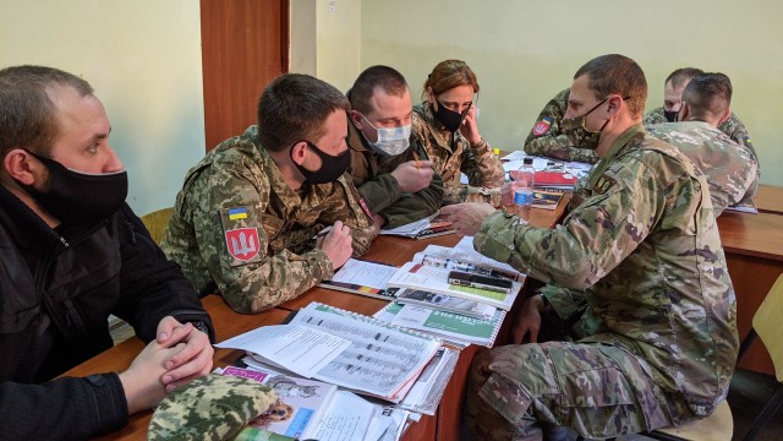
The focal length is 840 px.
the booklet with photo at <444, 324> range from camera: 5.5 ft
how much farther the clear plastic bottle at <524, 189> is than the paper document at <370, 352>: 3.9 ft
farther object (the point at <213, 246> | the black face mask at <80, 192>): The point at <213, 246>
